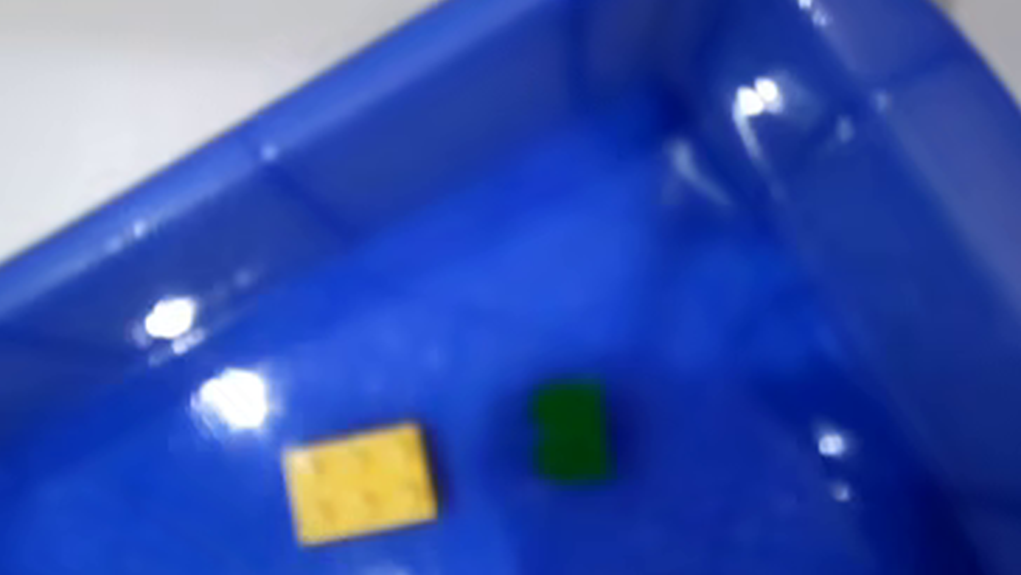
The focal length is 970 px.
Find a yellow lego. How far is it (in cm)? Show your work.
Pixel: (354, 486)
Edges: (288, 500), (428, 469)
Apparent size = √((428 − 288)² + (500 − 469)²) = 143 px
True size ≈ 2.5 cm
Distance from the camera = focal length × true size ÷ apparent size = 970 × 2.5 ÷ 143 = 17.0 cm
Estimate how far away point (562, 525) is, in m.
0.170
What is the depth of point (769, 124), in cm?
14.1
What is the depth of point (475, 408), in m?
0.175
